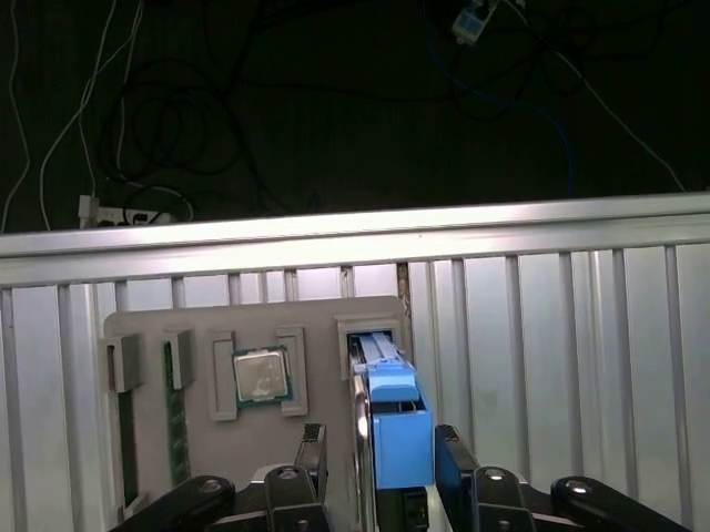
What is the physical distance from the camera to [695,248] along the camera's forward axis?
32.2 centimetres

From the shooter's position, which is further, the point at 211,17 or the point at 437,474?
the point at 211,17

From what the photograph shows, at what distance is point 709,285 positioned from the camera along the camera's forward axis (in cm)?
32.2

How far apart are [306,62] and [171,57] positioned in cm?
35.7

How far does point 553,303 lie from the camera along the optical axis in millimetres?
319

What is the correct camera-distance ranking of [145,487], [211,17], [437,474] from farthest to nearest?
1. [211,17]
2. [145,487]
3. [437,474]

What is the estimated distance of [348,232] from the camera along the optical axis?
0.314 meters

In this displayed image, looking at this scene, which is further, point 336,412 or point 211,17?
point 211,17

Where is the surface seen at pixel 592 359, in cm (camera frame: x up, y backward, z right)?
(-6.5, -31.9, 17.5)

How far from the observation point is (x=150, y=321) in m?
0.300

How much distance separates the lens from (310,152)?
3.748 ft

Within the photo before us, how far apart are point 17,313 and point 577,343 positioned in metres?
0.402

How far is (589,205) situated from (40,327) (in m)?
0.403

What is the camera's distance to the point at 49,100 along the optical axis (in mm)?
1149

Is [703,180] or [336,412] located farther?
[703,180]

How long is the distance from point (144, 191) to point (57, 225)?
0.816ft

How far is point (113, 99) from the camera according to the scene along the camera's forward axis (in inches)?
45.12

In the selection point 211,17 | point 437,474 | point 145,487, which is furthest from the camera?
point 211,17

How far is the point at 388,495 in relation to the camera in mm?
158

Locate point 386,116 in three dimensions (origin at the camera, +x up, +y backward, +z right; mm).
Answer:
(405, -1146, 83)

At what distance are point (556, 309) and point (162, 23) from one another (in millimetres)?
1252

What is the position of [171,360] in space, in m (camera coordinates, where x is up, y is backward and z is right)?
(-0.058, -0.283, -0.119)

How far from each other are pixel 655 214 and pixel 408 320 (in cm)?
19.7
